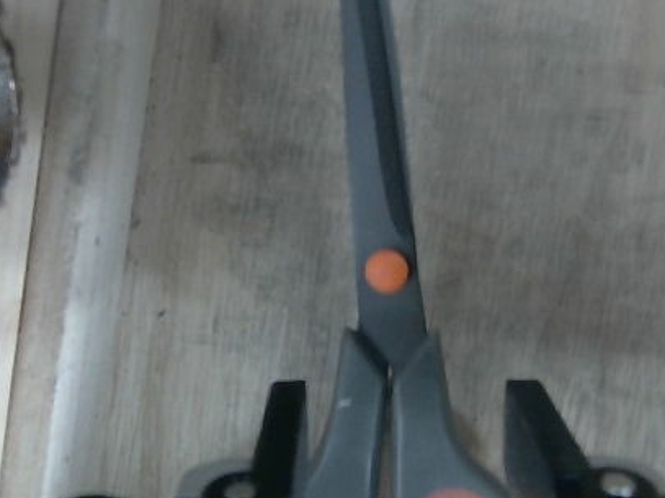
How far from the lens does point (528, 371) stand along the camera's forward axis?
7.74 inches

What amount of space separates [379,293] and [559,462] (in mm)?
51

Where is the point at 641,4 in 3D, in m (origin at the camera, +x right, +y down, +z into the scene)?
(0.077, -0.061, 0.186)

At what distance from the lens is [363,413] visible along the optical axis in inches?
6.03

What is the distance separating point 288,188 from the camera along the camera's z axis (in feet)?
0.637

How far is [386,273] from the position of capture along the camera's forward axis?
154 mm

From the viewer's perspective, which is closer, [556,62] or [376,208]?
[376,208]

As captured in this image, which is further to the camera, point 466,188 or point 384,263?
point 466,188

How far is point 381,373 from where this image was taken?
155mm

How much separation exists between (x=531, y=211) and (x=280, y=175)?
0.064m

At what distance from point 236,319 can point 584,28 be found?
4.51 inches

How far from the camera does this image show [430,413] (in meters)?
0.154

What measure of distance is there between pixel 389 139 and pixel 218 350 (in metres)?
0.078

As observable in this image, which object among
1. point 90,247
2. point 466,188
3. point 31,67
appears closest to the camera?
point 31,67

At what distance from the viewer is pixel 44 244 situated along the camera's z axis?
0.160 metres

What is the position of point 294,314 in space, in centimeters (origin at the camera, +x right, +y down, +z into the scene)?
(-1.0, 1.7, 19.7)

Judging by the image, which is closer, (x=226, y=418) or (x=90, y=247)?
(x=90, y=247)

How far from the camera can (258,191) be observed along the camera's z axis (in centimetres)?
19.4

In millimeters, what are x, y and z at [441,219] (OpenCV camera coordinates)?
(28, -7, 193)

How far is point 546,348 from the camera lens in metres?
0.196

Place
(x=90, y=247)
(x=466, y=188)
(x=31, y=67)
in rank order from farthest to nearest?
(x=466, y=188)
(x=90, y=247)
(x=31, y=67)

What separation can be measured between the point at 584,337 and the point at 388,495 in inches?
2.79
